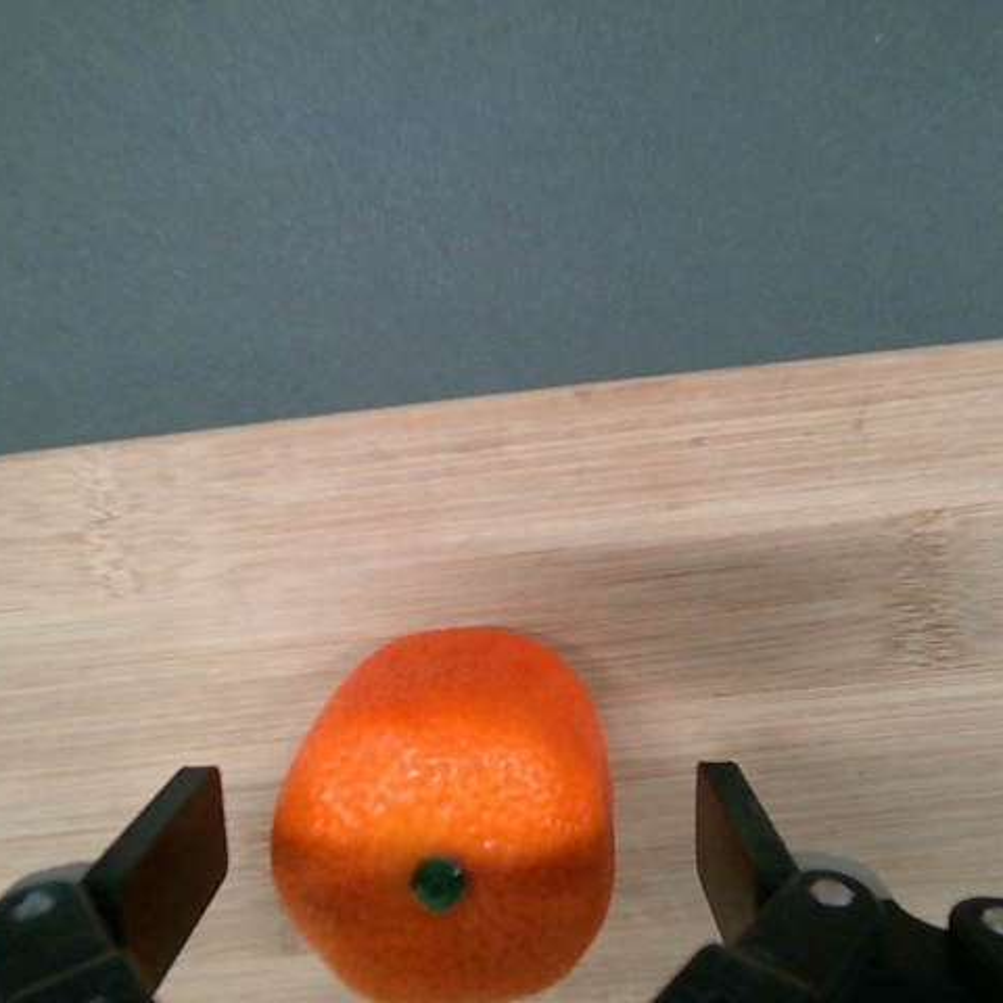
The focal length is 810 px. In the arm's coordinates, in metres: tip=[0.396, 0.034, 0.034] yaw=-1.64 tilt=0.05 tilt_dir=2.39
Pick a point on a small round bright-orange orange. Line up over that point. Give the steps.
Small round bright-orange orange: at (441, 813)
Spot straight below the gripper: (463, 816)
Gap right in the image ≈ 0.000 m
Gap up in the image ≈ 0.015 m
Image right, in the arm's axes = (cos(yaw), sin(yaw)) = (cos(-1.64), sin(-1.64)) = (-0.069, -0.998)
Image up, in the arm's axes = (-sin(yaw), cos(yaw)) = (0.998, -0.069)
Move = gap right * image right + gap up * image up = 0.000 * (-0.069, -0.998) + 0.015 * (0.998, -0.069) = (0.015, -0.001) m
Goal = tip + move = (0.396, 0.034) + (0.015, -0.001) = (0.411, 0.033) m
Distance to move = sqrt(0.015^2 + (-0.001)^2) = 0.015 m
Already lined up (within 0.02 m)? 0.015 < 0.02, so yes
